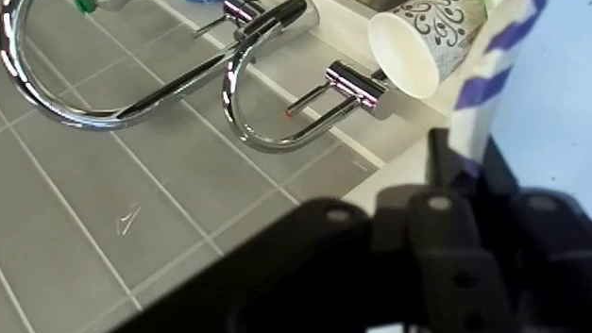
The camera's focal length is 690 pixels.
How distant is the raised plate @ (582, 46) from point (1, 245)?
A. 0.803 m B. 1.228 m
A
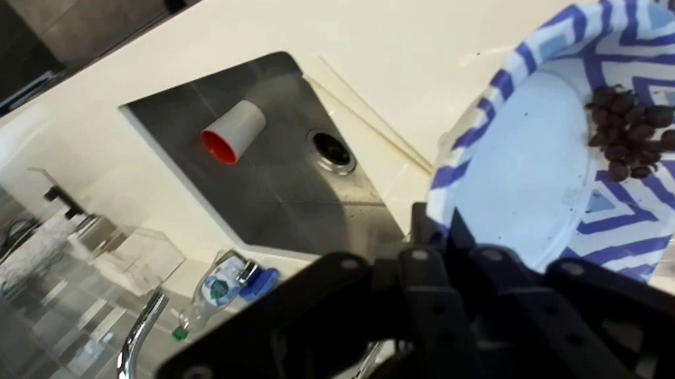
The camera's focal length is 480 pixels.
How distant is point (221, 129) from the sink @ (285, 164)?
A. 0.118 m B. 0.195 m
B
